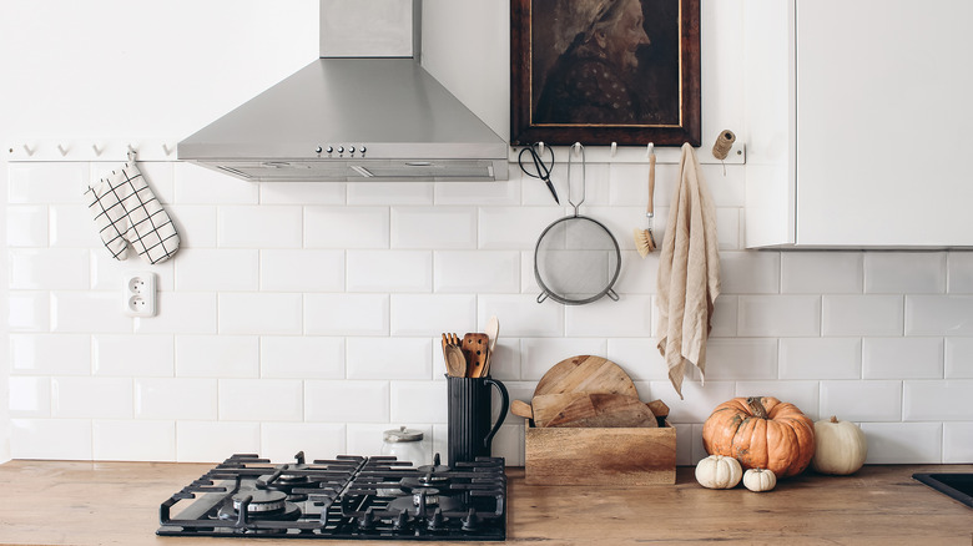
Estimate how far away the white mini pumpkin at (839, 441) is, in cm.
163.8
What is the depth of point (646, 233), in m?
1.72
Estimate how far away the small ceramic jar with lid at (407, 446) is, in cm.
163.6
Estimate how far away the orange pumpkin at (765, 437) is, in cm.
156.9
